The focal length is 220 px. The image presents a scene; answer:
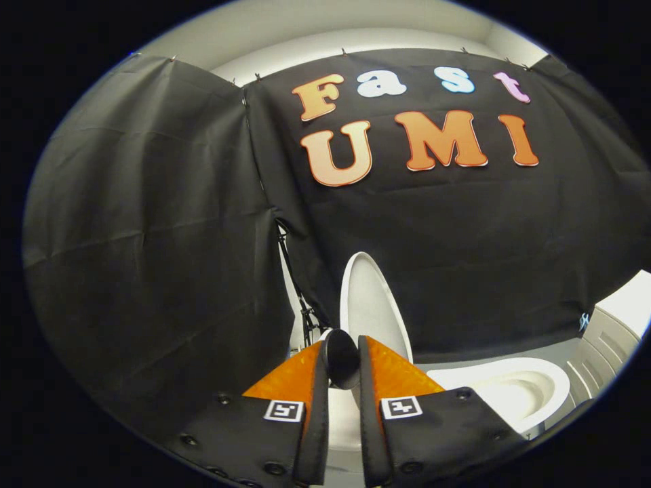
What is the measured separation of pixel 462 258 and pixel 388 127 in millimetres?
781

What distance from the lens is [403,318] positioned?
1.080 metres

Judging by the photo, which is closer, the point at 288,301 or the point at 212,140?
the point at 212,140

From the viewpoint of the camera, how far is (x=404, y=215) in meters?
0.950

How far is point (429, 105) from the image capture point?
0.771 meters

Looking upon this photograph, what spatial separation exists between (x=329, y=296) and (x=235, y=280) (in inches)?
24.63

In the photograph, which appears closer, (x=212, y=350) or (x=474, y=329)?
(x=212, y=350)

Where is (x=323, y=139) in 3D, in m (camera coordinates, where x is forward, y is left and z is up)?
(0.993, 0.021, 0.598)

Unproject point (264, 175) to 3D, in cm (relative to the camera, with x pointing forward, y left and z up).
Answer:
(112.2, 33.2, 42.7)

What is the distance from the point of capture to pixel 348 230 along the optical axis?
1.082 m

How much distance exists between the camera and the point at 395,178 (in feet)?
3.026

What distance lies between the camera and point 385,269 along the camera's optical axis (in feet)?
3.456

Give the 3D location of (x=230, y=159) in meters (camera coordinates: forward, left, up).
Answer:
(0.954, 0.476, 0.478)

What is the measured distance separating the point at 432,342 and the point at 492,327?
0.371 meters

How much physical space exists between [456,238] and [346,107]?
904 millimetres

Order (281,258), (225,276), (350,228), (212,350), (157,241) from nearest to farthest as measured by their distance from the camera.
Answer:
(157,241), (212,350), (225,276), (350,228), (281,258)

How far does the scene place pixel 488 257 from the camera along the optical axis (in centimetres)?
83.1

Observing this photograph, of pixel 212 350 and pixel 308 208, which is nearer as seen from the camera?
pixel 212 350

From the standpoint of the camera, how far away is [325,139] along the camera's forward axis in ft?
3.243

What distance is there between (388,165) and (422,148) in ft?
0.609

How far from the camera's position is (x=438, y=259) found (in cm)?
93.4

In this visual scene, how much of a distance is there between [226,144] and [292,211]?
21.73 inches

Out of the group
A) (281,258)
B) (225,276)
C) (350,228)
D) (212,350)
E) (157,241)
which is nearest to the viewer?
(157,241)
